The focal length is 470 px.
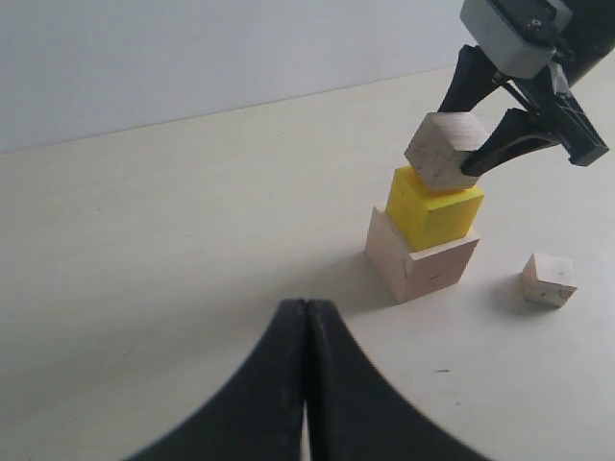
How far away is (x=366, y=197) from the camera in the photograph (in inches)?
24.38

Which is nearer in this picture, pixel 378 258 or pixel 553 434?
pixel 553 434

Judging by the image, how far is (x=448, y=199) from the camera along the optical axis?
42.6cm

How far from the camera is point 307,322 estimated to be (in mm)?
102

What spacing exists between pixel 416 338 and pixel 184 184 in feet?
1.14

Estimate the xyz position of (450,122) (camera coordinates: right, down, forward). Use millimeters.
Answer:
(119, -72, 391)

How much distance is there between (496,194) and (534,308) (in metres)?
0.17

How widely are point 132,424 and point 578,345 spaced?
17.21 inches

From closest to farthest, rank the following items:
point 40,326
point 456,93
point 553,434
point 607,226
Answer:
point 456,93 < point 553,434 < point 40,326 < point 607,226

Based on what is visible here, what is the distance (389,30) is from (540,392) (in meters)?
0.55

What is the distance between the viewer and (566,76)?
32.8 cm

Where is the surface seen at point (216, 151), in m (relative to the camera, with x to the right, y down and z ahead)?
(-0.126, -0.082, 0.670)

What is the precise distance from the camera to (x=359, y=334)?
1.588 feet

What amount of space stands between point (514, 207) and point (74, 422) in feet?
1.79

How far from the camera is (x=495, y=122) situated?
74.0 centimetres

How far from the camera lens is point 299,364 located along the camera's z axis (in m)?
0.09

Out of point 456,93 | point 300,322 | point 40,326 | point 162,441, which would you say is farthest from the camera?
point 40,326

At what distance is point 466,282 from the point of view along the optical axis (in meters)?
0.53

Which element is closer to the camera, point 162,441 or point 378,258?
point 162,441

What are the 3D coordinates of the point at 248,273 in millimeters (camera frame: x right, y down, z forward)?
(-64, 72, 530)

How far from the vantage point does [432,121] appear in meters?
0.39

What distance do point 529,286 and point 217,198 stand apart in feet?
1.24
